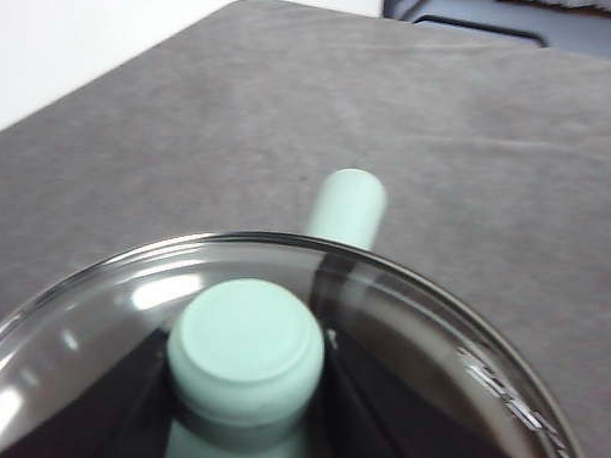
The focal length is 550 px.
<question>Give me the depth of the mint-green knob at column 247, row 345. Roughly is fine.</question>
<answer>about 11 cm</answer>
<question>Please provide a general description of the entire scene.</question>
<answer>A shiny, transparent lid with a mint-green knob fills the lower part of the view, and a matching mint-green handle extends behind it. The lid and handle are above a grey surface, with a white area at the upper left. A dark, bar-like object is partly visible near the top right corner.</answer>
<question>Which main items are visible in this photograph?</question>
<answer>A lid with a knob, a handle and a grey surface.</answer>
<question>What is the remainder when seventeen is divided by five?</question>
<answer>The remainder is two.</answer>
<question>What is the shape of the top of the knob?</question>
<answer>Round.</answer>
